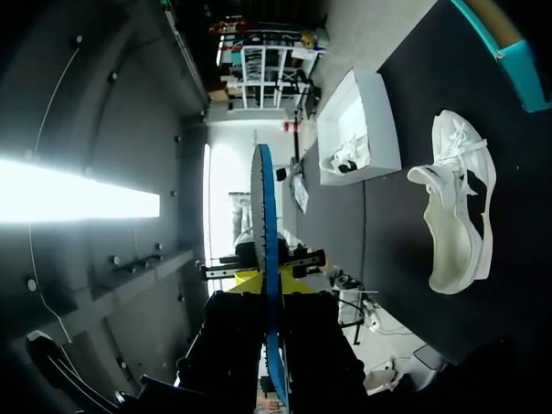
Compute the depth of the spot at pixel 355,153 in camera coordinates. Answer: about 51.2 cm
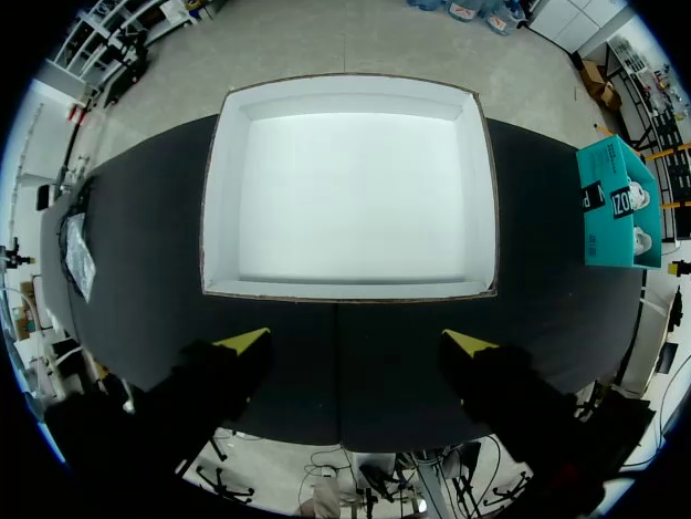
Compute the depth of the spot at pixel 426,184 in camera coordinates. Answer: about 33.9 cm
